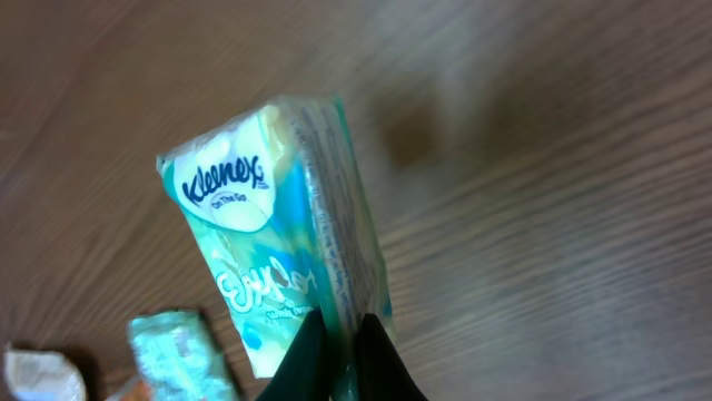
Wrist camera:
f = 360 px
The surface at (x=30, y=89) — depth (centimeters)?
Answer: 28.7cm
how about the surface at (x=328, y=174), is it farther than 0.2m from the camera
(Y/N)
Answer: N
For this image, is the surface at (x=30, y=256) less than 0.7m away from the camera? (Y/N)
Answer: Y
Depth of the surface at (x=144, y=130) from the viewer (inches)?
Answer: 10.6in
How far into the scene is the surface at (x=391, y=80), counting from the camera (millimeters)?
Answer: 207mm
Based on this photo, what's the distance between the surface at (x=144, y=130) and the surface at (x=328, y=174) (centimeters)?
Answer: 23.9cm
